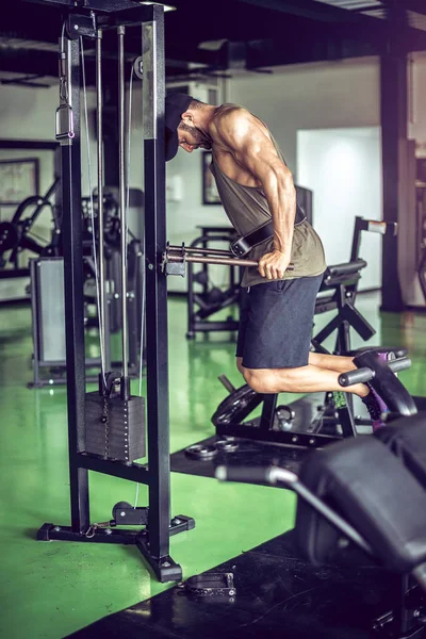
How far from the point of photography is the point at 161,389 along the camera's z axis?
10.7ft

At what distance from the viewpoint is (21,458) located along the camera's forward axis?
190 inches

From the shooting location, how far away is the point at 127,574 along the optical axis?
3283 mm

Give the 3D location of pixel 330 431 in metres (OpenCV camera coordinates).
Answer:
(0.66, 0.63, 5.09)

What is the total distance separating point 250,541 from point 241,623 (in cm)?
75

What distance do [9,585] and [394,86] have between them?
826cm

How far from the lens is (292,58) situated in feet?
29.5

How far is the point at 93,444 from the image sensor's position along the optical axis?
3529 mm

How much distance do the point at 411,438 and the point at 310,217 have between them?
17.8 feet

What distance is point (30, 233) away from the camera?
10.4 meters

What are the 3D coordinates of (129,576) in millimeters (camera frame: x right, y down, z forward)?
(-300, 922, 3266)

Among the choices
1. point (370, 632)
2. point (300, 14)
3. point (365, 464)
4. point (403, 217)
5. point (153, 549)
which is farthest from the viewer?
point (403, 217)

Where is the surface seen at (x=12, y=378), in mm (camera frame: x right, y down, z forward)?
(-1535, 452, 6961)

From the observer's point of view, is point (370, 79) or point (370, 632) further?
point (370, 79)

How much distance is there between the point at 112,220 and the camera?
8.12 meters

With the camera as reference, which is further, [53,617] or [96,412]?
[96,412]

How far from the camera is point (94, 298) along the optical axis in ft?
29.3

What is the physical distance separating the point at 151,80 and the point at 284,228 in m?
0.71

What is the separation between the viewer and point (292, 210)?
10.9 feet

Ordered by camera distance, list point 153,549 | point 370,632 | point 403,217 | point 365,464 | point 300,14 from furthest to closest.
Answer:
point 403,217 → point 300,14 → point 153,549 → point 370,632 → point 365,464

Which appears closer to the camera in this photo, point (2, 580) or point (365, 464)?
point (365, 464)

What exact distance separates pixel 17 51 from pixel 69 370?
6.71 meters

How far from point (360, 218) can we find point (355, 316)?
566 millimetres
